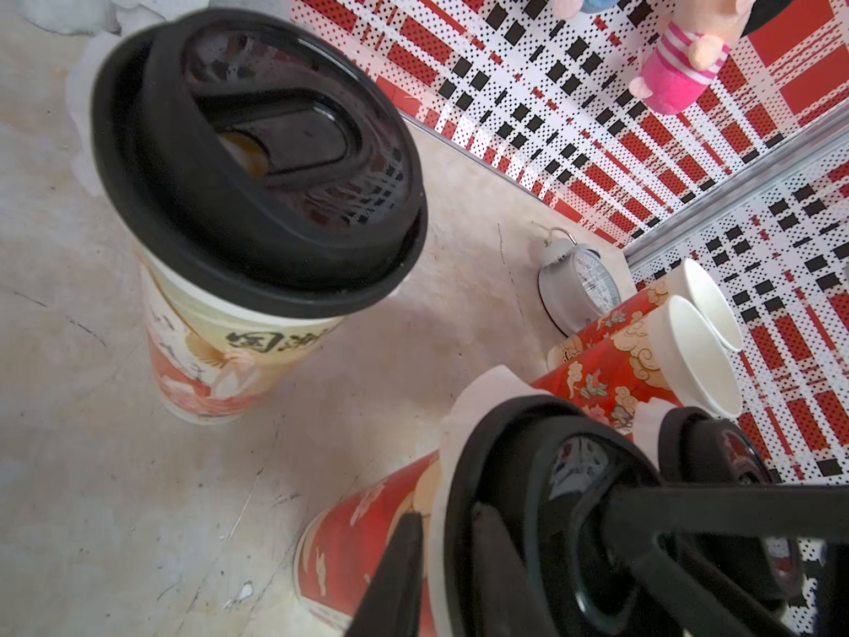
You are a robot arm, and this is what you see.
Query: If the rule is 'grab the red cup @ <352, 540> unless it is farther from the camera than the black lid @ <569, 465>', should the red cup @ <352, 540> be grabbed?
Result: no
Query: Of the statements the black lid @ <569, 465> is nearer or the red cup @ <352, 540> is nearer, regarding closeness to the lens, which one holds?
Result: the black lid is nearer
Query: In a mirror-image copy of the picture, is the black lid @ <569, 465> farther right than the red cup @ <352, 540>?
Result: no
